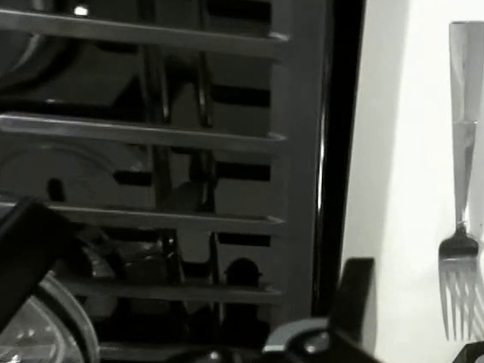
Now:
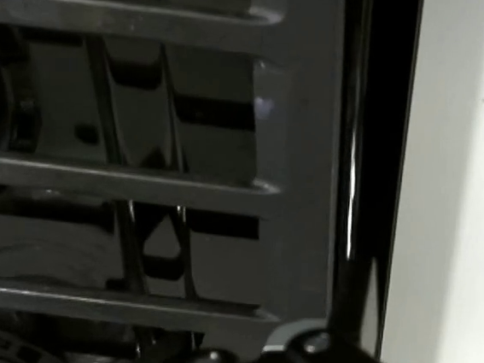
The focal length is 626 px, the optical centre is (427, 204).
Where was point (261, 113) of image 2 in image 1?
out of view
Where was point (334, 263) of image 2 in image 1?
[322, 93]
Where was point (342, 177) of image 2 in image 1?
[326, 32]
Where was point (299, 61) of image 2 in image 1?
out of view
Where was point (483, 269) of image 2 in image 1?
[419, 111]
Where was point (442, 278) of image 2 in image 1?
[391, 120]
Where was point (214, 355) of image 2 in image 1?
on the gripper
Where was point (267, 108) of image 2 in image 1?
out of view
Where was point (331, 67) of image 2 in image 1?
out of view
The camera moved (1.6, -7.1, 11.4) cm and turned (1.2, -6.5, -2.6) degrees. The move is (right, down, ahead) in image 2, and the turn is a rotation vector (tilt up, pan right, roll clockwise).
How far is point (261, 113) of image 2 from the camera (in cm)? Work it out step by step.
Match in image 1: out of view, so can't triangulate
Estimated depth ≈ 17.8 cm
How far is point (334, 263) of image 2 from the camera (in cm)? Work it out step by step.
Match in image 1: (322, 93)
Lens distortion: small
With the camera's turn undone = (322, 93) rotated by (-1.2, 6.5, 2.6) degrees = (399, 105)
Parallax in y = 105 − 263 = -158 px
Pixels from centre = 105 − 204 = -99 px
Depth = (focal length × move down − pixels from centre × move ahead) ÷ parallax = (626 × (-7.1) − (-99) × 11.4) ÷ (-158) = (-4444.6 − (-1128.6)) ÷ (-158) = -3316 ÷ (-158) = 21.0 cm
